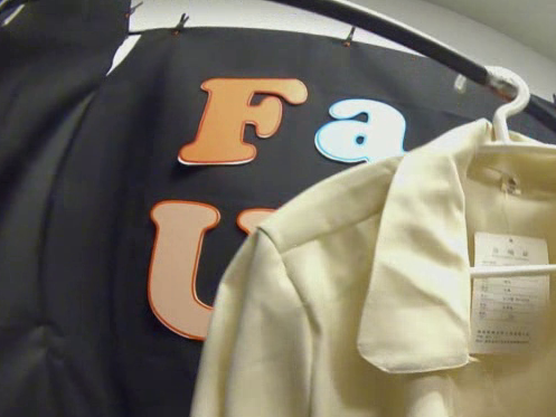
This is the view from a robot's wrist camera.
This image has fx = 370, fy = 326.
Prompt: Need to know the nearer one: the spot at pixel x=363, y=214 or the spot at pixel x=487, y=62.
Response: The spot at pixel x=363, y=214 is in front.

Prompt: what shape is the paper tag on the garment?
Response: Rectangular

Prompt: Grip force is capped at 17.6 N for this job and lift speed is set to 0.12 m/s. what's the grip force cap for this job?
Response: The grip force cap is 17.6 N.

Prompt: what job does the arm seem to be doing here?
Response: Handling clothes on a rack

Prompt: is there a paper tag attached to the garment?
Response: Yes, there is.

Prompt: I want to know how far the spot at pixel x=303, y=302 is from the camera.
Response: 22.6 centimetres from the camera.

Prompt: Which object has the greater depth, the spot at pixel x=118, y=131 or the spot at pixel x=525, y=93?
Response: Farther: the spot at pixel x=118, y=131

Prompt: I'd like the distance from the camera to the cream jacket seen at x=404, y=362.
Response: 16.9 centimetres from the camera.

